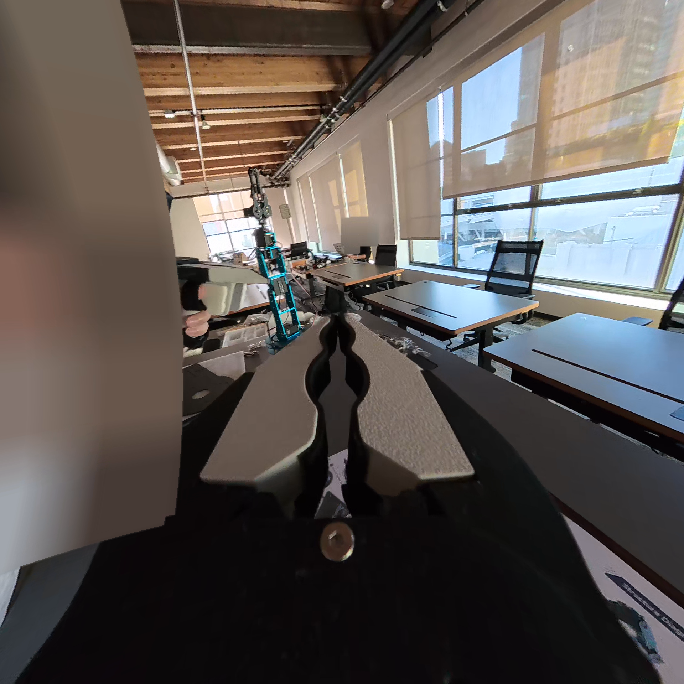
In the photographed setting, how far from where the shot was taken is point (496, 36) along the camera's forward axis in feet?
9.481

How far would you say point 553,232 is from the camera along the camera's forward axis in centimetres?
319.7

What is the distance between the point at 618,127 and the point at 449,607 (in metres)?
3.655

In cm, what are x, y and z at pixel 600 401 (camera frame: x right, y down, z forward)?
(94.2, 21.7, 104.4)

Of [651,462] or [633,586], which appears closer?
[633,586]

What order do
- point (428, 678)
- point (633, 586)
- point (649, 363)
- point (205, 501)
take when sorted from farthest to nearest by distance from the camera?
point (649, 363), point (633, 586), point (205, 501), point (428, 678)

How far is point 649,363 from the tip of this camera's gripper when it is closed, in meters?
1.634

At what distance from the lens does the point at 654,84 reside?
2091 millimetres

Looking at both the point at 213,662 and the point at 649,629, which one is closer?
the point at 213,662

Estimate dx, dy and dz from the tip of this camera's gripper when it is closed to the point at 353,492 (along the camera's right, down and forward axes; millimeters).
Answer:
(17, 210, 222)

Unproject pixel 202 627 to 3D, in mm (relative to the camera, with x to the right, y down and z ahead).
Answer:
(-20, 41, 41)

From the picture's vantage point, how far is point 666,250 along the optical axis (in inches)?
94.87

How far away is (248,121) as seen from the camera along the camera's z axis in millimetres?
4970

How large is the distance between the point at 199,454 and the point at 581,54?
409.0cm

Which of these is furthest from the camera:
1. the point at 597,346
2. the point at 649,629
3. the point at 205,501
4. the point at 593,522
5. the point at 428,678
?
the point at 597,346

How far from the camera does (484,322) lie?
180.2 cm

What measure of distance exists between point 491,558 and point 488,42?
178.41 inches

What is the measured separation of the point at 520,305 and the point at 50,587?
229.0cm

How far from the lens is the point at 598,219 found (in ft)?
9.129

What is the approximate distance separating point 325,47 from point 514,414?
4.288 meters

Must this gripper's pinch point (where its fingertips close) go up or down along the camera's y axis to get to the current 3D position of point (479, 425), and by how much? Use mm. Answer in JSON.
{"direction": "down", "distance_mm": 35}

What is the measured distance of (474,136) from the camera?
3.628 metres

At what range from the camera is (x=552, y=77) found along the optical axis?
2.735 meters

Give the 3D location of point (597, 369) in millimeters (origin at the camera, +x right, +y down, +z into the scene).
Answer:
(1067, 117, 1200)

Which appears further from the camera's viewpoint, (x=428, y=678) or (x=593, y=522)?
(x=593, y=522)

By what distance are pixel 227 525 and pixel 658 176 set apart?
3.724 meters

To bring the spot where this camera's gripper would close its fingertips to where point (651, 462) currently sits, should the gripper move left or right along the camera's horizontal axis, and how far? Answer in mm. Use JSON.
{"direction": "right", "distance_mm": 385}
